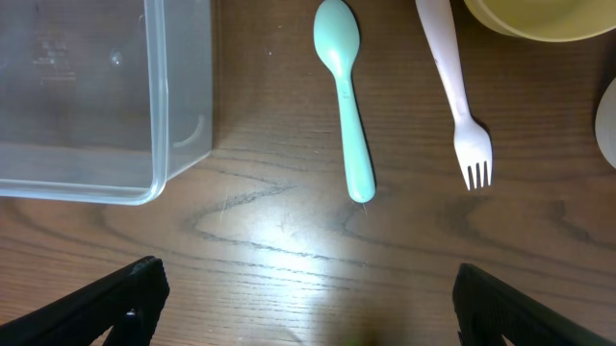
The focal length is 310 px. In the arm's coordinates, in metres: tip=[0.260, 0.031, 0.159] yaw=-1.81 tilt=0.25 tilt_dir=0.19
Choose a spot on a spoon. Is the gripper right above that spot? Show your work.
Spoon: at (337, 32)
Spot straight below the gripper: (328, 173)
Offset right in the image ≈ 0.005 m
Offset up in the image ≈ 0.108 m
Image right, in the arm's axes = (cos(yaw), sin(yaw)) = (cos(-1.81), sin(-1.81)) = (-0.237, -0.972)
Image up, in the arm's axes = (-sin(yaw), cos(yaw)) = (0.972, -0.237)
Move = offset right × image right + offset up × image up = 0.005 × (-0.237, -0.972) + 0.108 × (0.972, -0.237) = (0.104, -0.030) m
Goal = tip + move = (0.260, 0.031) + (0.104, -0.030) = (0.364, 0.001) m
Distance to move = √(0.104² + (-0.030)²) = 0.108 m
Lined up (within 0.02 m)? 0.108 ≥ 0.02, so no
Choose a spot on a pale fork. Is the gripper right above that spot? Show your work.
Pale fork: at (472, 138)
Spot straight below the gripper: (328, 173)
Offset right in the image ≈ 0.108 m
Offset up in the image ≈ 0.031 m
Image right, in the arm's axes = (cos(yaw), sin(yaw)) = (cos(-1.81), sin(-1.81)) = (-0.237, -0.972)
Image up, in the arm's axes = (-sin(yaw), cos(yaw)) = (0.972, -0.237)
Move = offset right × image right + offset up × image up = 0.108 × (-0.237, -0.972) + 0.031 × (0.972, -0.237) = (0.005, -0.112) m
Goal = tip + move = (0.260, 0.031) + (0.005, -0.112) = (0.265, -0.081) m
Distance to move = √(0.005² + (-0.112)²) = 0.112 m
Lined up (within 0.02 m)? 0.112 ≥ 0.02, so no
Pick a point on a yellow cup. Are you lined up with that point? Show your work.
Yellow cup: at (551, 20)
Spot straight below the gripper: (328, 173)
Offset right in the image ≈ 0.152 m
Offset up in the image ≈ 0.113 m
Image right, in the arm's axes = (cos(yaw), sin(yaw)) = (cos(-1.81), sin(-1.81)) = (-0.237, -0.972)
Image up, in the arm's axes = (-sin(yaw), cos(yaw)) = (0.972, -0.237)
Move = offset right × image right + offset up × image up = 0.152 × (-0.237, -0.972) + 0.113 × (0.972, -0.237) = (0.074, -0.175) m
Goal = tip + move = (0.260, 0.031) + (0.074, -0.175) = (0.334, -0.144) m
Distance to move = √(0.074² + (-0.175)²) = 0.190 m
Lined up (within 0.02 m)? 0.190 ≥ 0.02, so no
